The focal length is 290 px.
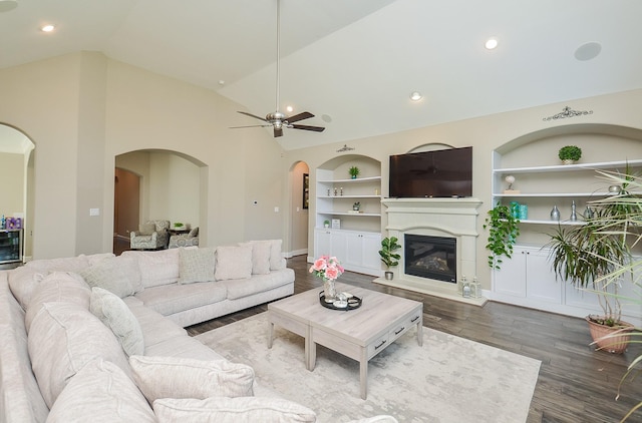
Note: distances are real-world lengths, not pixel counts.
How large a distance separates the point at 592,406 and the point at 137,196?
38.4 feet

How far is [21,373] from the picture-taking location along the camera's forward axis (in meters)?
1.08

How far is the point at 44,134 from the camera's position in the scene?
14.0ft

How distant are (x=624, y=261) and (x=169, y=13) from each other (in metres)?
6.24

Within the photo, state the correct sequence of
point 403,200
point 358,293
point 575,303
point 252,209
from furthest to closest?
point 252,209, point 403,200, point 575,303, point 358,293

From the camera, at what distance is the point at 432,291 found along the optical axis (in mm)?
4820

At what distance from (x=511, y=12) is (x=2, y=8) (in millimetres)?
5044

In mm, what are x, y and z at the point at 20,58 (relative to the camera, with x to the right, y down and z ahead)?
(-4058, -2067, 3922)

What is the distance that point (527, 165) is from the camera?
453cm

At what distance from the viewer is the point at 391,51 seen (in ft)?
13.5

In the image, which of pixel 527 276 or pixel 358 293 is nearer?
pixel 358 293

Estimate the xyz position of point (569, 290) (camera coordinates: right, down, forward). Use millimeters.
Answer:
(3279, 1040, 3834)

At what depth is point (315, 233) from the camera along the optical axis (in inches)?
273

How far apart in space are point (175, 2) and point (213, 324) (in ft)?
12.7

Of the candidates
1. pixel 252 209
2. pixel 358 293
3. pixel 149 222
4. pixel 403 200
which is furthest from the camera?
pixel 149 222

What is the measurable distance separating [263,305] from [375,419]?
3405 mm

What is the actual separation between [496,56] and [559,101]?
1100 millimetres

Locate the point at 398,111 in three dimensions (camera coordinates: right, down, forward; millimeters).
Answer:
(1352, -1736, 5051)

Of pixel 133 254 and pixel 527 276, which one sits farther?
pixel 527 276

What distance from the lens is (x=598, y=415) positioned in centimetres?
205

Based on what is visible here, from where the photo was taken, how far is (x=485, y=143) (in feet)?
14.8

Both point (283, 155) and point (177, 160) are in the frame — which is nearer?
point (283, 155)

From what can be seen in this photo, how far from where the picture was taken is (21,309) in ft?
6.25
